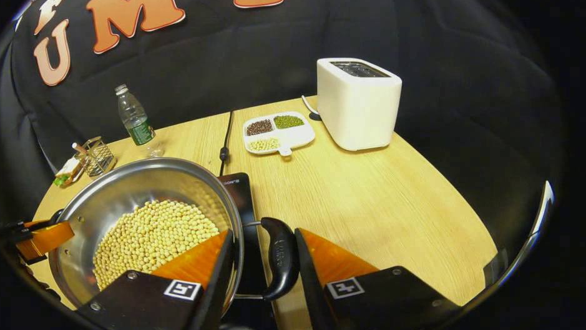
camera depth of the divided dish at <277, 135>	43 centimeters.
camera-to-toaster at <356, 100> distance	29 centimeters.
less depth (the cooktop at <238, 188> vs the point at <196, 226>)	The point at <196, 226>.
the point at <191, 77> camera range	52 centimeters.
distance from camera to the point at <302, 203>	30 centimeters.
